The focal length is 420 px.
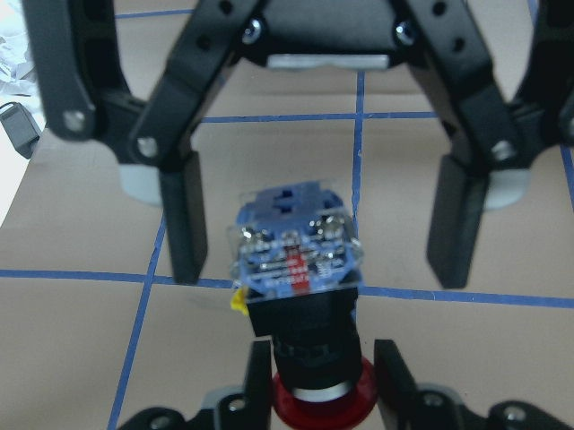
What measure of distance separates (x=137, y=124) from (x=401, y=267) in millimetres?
388

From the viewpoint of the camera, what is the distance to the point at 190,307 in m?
0.470

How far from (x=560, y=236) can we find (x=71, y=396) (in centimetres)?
55.2

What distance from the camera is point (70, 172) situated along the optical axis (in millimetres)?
588

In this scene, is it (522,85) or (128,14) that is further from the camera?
(128,14)

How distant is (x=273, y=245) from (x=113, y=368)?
0.415 m

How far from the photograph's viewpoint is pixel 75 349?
470 millimetres

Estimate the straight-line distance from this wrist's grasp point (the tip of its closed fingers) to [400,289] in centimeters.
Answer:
30.2

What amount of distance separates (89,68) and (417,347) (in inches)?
15.54

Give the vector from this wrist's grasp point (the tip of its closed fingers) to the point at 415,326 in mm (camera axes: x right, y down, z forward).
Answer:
(116, 55, 263)

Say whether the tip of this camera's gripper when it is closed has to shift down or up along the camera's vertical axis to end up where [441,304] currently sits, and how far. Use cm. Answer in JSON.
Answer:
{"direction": "down", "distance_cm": 3.3}

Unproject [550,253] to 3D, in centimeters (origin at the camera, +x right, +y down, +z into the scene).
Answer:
(27.3, 3.8, 43.5)

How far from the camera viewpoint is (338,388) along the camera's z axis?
132 millimetres

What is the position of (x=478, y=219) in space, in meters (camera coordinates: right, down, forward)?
(0.056, 0.001, 0.124)

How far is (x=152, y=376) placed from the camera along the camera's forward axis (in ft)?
1.453

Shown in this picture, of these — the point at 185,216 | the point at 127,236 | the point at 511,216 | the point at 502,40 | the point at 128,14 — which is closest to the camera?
the point at 185,216

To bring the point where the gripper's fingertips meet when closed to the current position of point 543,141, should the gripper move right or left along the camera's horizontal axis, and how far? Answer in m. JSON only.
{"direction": "right", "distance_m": 0.056}

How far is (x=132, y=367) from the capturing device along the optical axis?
0.451 m

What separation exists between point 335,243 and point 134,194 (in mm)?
59

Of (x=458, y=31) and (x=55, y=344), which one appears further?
(x=55, y=344)

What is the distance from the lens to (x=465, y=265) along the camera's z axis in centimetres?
13.1

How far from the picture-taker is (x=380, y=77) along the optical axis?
574 mm

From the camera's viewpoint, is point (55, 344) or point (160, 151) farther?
point (55, 344)

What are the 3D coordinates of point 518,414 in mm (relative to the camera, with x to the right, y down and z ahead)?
(56, 49, 101)

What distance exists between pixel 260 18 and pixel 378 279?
1.264 feet

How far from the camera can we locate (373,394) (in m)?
0.139

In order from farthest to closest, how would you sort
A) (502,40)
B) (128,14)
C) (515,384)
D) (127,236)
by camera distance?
(128,14)
(502,40)
(127,236)
(515,384)
